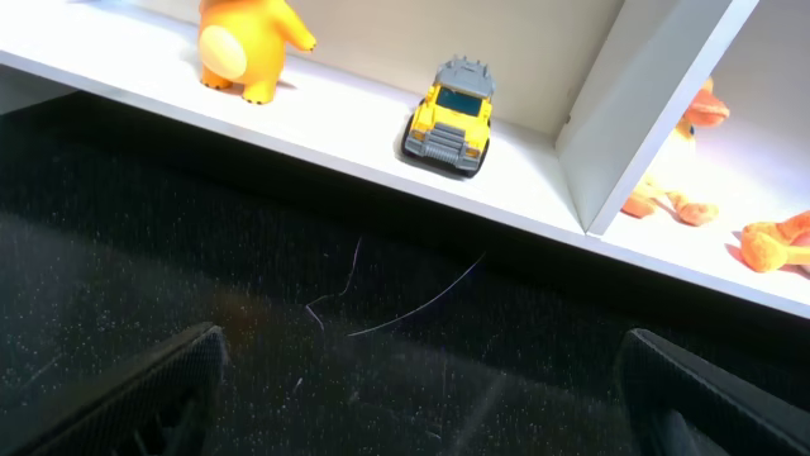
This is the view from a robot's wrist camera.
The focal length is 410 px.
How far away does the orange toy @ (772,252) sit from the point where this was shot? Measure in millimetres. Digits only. 312
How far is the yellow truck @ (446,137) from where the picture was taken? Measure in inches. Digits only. 11.5
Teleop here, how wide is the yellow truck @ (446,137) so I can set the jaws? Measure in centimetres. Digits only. 5.3
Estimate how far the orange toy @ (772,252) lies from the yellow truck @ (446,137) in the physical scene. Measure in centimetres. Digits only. 26.7
